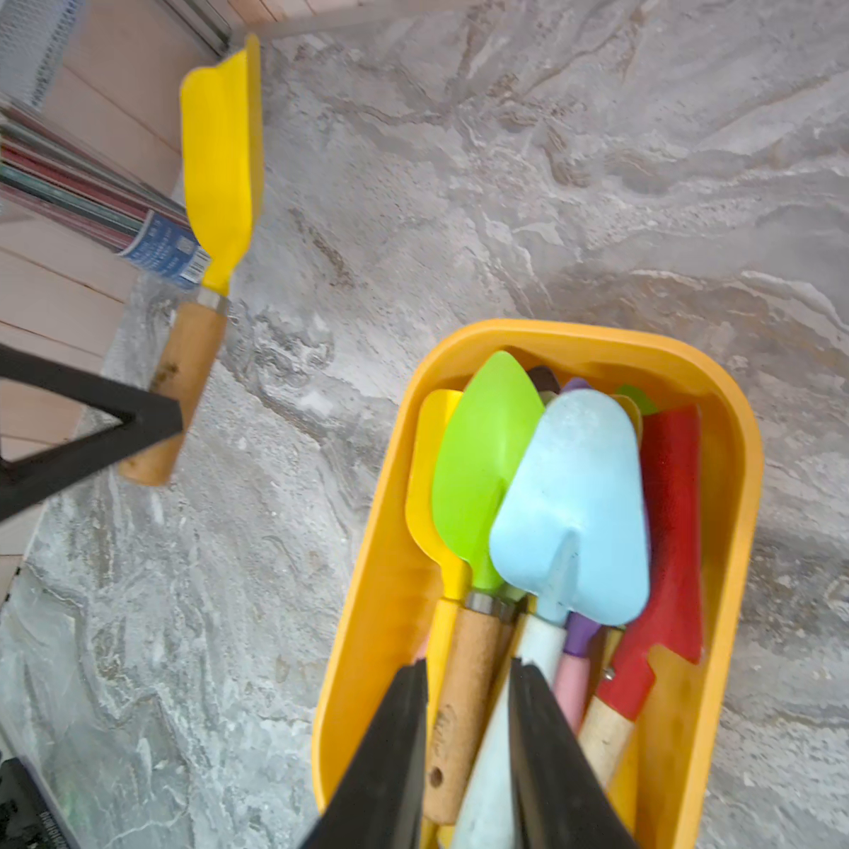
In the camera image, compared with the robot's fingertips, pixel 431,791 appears lower.
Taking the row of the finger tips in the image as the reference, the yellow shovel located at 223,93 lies above it.
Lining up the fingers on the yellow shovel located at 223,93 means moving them 11.5 cm left and 11.5 cm up.
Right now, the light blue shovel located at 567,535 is 13.1 cm from the gripper tips.
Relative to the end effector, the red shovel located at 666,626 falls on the right.
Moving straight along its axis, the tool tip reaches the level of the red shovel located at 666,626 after 7.1 cm.
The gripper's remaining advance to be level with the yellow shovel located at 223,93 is 19.1 cm.
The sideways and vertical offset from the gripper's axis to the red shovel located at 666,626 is 7.5 cm right and 6.3 cm down.
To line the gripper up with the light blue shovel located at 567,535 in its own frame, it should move 4.2 cm right and 5.5 cm down.
